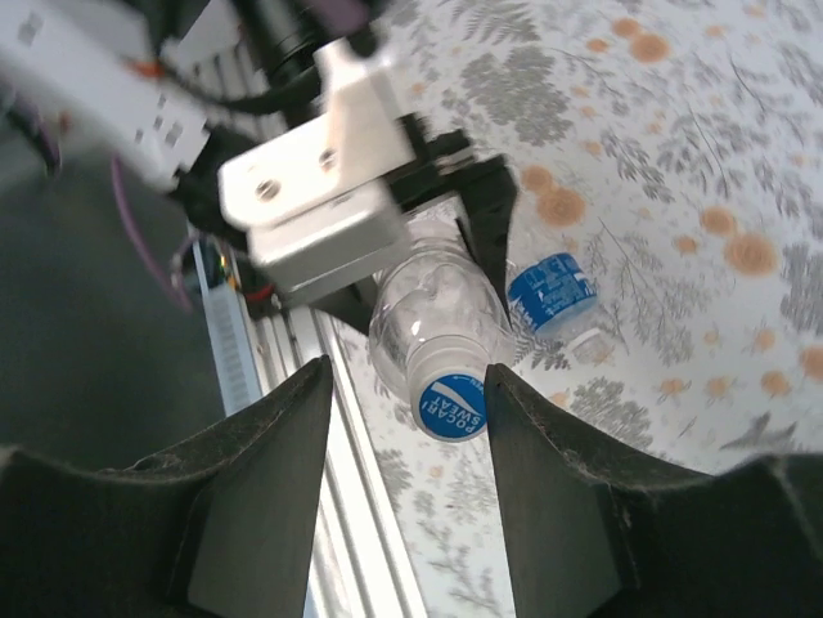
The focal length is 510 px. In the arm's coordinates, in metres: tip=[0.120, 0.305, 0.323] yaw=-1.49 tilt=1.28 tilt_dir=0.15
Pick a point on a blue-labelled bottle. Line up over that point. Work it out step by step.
Blue-labelled bottle: at (551, 290)
Going straight down, the gripper lands at: (421, 387)
Gap right in the picture ~ 0.060 m
Gap up in the picture ~ 0.134 m
Picture right, in the arm's axes = (cos(yaw), sin(yaw)) = (cos(-1.49), sin(-1.49)) = (0.081, -0.997)
Picture up, in the arm's axes = (-sin(yaw), cos(yaw)) = (0.997, 0.081)
Move = gap right * picture right + gap up * picture up = 0.060 * (0.081, -0.997) + 0.134 * (0.997, 0.081) = (0.138, -0.049) m
New position = tip + move = (0.120, 0.305) + (0.138, -0.049) = (0.258, 0.256) m
Length of the move = sqrt(0.138**2 + (-0.049)**2) = 0.146 m
Already lined up (within 0.02 m)? 0.146 >= 0.02, so no
